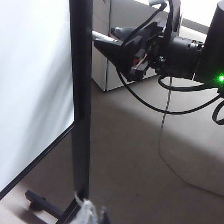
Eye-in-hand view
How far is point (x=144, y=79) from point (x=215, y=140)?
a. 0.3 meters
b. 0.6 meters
b. 0.6 meters

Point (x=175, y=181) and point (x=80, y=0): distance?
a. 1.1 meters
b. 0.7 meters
a. 1.1 meters

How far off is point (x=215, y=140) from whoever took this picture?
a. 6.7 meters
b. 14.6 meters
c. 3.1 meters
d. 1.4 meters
d. 1.4 meters

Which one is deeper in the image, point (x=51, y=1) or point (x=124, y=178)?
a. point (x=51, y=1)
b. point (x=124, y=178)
b. point (x=124, y=178)

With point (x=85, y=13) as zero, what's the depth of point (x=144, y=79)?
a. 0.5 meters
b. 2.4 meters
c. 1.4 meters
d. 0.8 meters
c. 1.4 meters

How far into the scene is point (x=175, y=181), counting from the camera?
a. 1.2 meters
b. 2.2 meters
a. 1.2 meters

